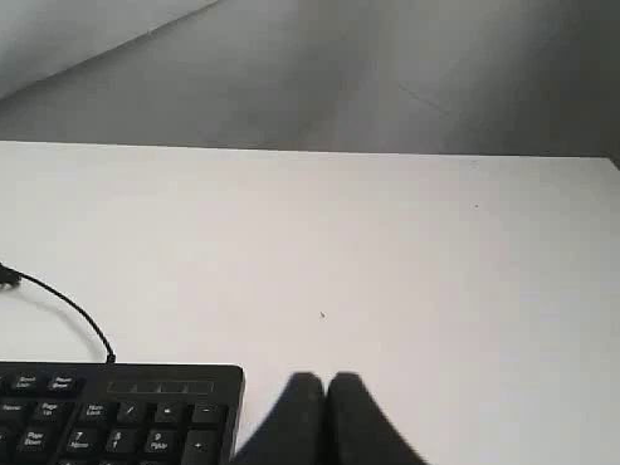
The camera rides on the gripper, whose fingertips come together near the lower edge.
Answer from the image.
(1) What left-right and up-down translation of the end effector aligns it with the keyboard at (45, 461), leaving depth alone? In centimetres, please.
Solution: Left 13.0 cm / down 11.4 cm.
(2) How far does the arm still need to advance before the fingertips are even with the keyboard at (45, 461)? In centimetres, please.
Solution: Roughly 15.0 cm.
